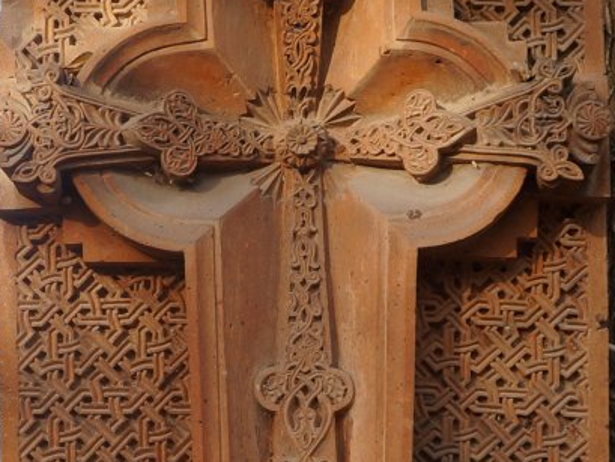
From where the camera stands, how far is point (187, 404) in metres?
3.44

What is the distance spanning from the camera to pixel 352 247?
3.47 m

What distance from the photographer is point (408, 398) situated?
3.35 m

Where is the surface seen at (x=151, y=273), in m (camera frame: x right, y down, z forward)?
(-0.33, 0.09, 3.50)

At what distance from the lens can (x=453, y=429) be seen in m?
3.45

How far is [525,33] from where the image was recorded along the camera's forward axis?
11.9 ft

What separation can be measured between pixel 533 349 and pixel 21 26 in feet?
4.22

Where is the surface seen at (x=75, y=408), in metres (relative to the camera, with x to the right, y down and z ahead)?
(-0.48, 0.37, 3.44)

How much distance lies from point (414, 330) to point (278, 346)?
11.0 inches

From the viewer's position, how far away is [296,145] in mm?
3487

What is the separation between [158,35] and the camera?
137 inches

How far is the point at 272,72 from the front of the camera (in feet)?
11.8

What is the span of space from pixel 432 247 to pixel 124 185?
0.65 meters

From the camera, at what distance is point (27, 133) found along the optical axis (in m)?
3.36

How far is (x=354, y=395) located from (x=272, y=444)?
0.63 feet

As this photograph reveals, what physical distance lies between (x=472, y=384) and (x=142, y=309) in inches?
28.1

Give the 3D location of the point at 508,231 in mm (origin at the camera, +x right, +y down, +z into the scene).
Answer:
(423, 0, 3482)

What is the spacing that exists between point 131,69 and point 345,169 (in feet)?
1.63
